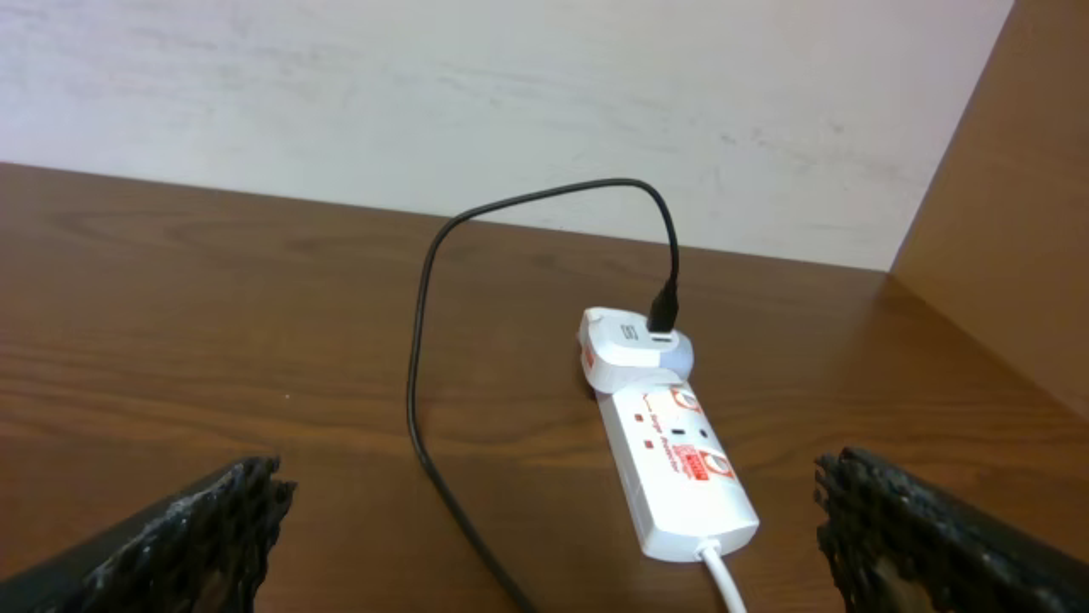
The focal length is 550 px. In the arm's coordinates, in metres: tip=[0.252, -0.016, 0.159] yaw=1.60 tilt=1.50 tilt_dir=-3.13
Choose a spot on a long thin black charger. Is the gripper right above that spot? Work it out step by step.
Long thin black charger: at (664, 307)
Where the gripper would land: below the picture
Offset right in the picture ≈ 0.093 m
Offset up in the picture ≈ 0.243 m
Picture right, in the arm's axes = (cos(yaw), sin(yaw)) = (cos(1.60), sin(1.60)) = (-0.029, 1.000)
Picture up, in the arm's axes = (-sin(yaw), cos(yaw)) = (-1.000, -0.029)
Move = offset right * picture right + offset up * picture up = 0.093 * (-0.029, 1.000) + 0.243 * (-1.000, -0.029) = (-0.246, 0.086) m
Target = tip + move = (0.252, -0.016) + (-0.246, 0.086) = (0.006, 0.070) m
Length of the move = sqrt((-0.246)^2 + 0.086^2) = 0.261 m
Lined up (within 0.02 m)? 0.261 >= 0.02, so no
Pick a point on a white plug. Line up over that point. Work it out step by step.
White plug: at (693, 516)
Where the gripper would land: below the picture
Offset right in the picture ≈ 0.096 m
Offset up in the picture ≈ 0.119 m
Picture right, in the arm's axes = (cos(yaw), sin(yaw)) = (cos(1.60), sin(1.60)) = (-0.029, 1.000)
Picture up, in the arm's axes = (-sin(yaw), cos(yaw)) = (-1.000, -0.029)
Move = offset right * picture right + offset up * picture up = 0.096 * (-0.029, 1.000) + 0.119 * (-1.000, -0.029) = (-0.122, 0.093) m
Target = tip + move = (0.252, -0.016) + (-0.122, 0.093) = (0.130, 0.077) m
Length of the move = sqrt((-0.122)^2 + 0.093^2) = 0.153 m
Already lined up (within 0.02 m)? 0.153 >= 0.02, so no
